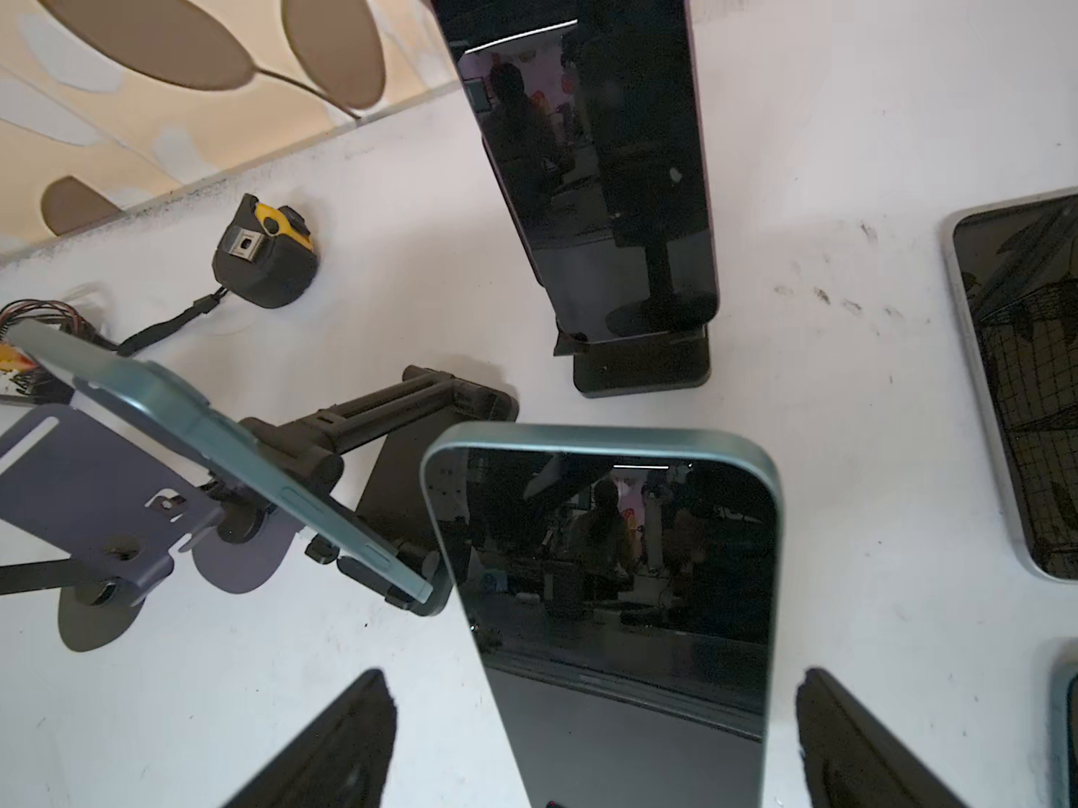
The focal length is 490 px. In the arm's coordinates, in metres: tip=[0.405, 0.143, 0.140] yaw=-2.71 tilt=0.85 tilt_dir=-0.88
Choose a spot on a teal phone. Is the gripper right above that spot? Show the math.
Teal phone: pixel (621, 599)
Spot straight below the gripper: (611, 682)
Offset right in the picture ≈ 0.007 m
Offset up in the picture ≈ 0.017 m
Picture right, in the arm's axes = (cos(yaw), sin(yaw)) = (cos(-2.71), sin(-2.71)) = (-0.908, -0.418)
Picture up, in the arm's axes = (-sin(yaw), cos(yaw)) = (0.418, -0.908)
Move = offset right * picture right + offset up * picture up = 0.007 * (-0.908, -0.418) + 0.017 * (0.418, -0.908) = (0.001, -0.018) m
Goal = tip + move = (0.405, 0.143) + (0.001, -0.018) = (0.406, 0.125) m
Distance to move = sqrt(0.001^2 + (-0.018)^2) = 0.018 m
Lined up (within 0.02 m)? 0.018 < 0.02, so yes
